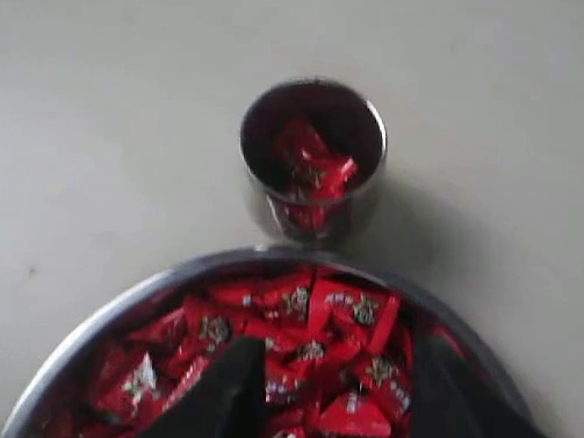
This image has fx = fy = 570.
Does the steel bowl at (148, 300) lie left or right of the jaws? left
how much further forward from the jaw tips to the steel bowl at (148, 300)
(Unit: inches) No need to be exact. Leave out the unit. 5
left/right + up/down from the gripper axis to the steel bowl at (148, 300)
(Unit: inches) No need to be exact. left: 3, down: 2
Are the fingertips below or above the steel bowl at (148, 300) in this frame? below
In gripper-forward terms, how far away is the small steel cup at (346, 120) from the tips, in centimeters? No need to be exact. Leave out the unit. 18
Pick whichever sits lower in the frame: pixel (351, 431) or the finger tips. pixel (351, 431)
